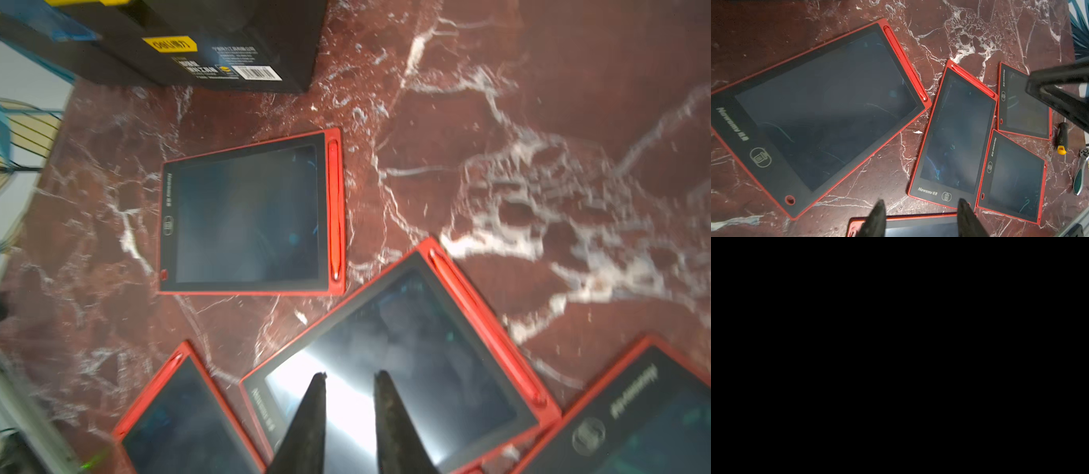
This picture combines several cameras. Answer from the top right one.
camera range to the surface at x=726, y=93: 19.0 centimeters
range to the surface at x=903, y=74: 26.1 centimeters
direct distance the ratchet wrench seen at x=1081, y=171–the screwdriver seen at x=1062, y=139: 14.8 centimeters
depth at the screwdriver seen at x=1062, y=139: 42.2 centimeters
